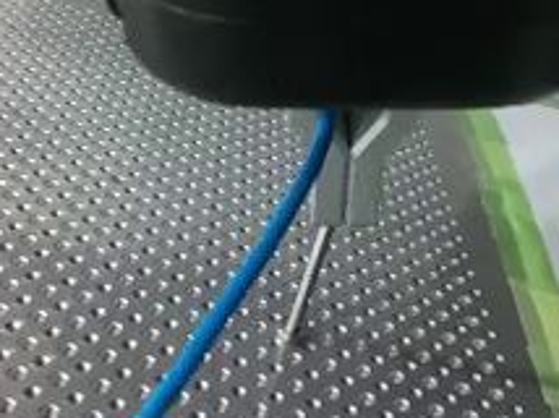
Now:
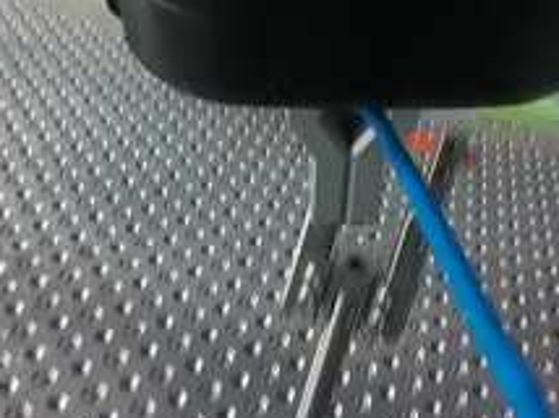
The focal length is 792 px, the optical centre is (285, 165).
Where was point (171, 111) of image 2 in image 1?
[124, 68]
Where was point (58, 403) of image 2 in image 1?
[143, 268]
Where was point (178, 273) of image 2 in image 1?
[179, 185]
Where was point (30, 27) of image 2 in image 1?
out of view
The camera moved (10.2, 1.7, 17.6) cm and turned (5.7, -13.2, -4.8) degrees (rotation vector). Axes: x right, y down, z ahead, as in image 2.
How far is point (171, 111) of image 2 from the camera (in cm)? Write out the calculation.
Same point in image 1: (124, 68)
Lens distortion: small
Without the rotation = (124, 68) rotated by (-5.7, 13.2, 4.8) degrees = (314, 143)
Shift in x = 314 - 171 = 143 px
Pixels from centre = 314 - 285 = 29 px
Depth = (focal length · move right - pixels from centre · move ahead) / shift = (792 · 10.2 - 29 · 17.6) / 143 = (8078.4 - 510.4) / 143 = 7568 / 143 = 52.9 cm
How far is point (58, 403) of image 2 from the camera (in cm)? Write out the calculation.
Same point in image 1: (143, 268)
Lens distortion: small
Without the rotation = (143, 268) rotated by (-5.7, 13.2, 4.8) degrees = (315, 343)
Shift in x = 315 - 58 = 257 px
Pixels from centre = 315 - 285 = 30 px
Depth = (focal length · move right - pixels from centre · move ahead) / shift = (792 · 10.2 - 30 · 17.6) / 257 = (8078.4 - 528) / 257 = 7550.4 / 257 = 29.4 cm
